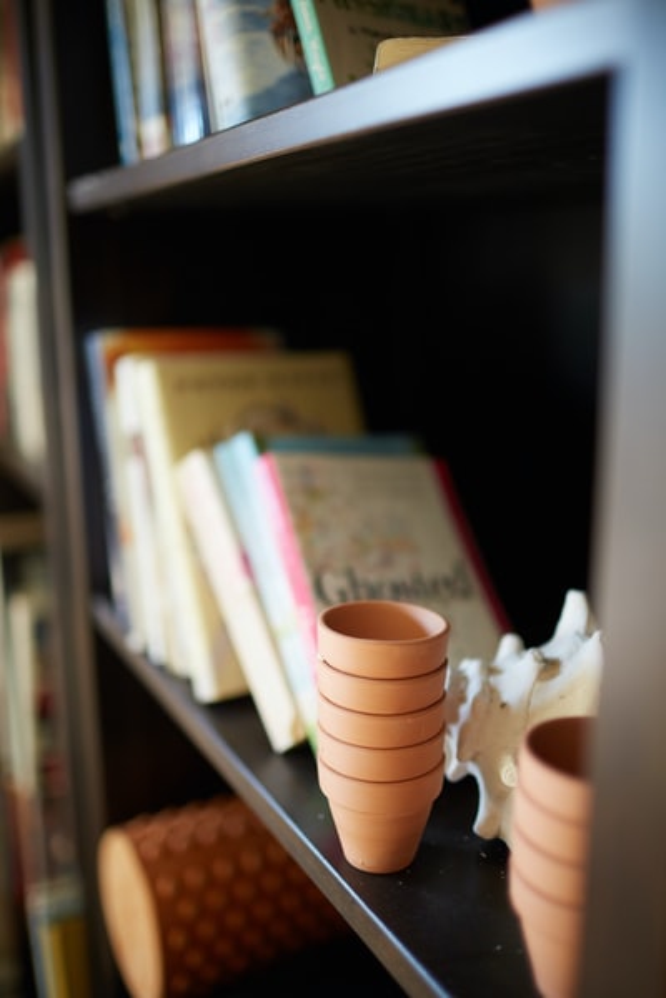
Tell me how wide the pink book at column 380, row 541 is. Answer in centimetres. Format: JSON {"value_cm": 14.6}
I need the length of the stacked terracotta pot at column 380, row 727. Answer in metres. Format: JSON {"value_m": 0.122}
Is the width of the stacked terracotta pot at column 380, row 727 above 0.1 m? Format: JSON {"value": false}
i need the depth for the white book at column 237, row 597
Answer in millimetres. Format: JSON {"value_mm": 806}
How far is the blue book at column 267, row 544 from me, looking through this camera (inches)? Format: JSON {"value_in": 31.2}
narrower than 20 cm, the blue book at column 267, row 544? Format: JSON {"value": true}
